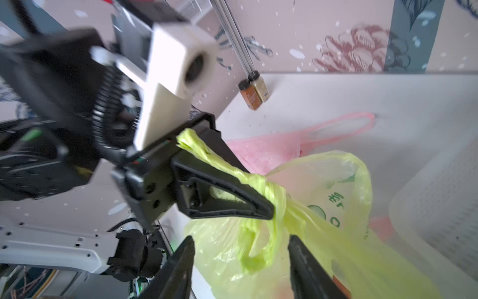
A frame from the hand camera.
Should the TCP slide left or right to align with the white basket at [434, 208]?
right

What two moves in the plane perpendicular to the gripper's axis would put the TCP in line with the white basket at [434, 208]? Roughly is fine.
31 cm to the right; 11 cm down

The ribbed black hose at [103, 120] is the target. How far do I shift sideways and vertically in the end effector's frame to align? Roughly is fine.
11 cm to the left; 5 cm up

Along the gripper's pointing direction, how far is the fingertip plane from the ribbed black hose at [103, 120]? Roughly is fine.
7 cm

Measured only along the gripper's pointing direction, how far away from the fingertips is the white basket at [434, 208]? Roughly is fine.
14 cm

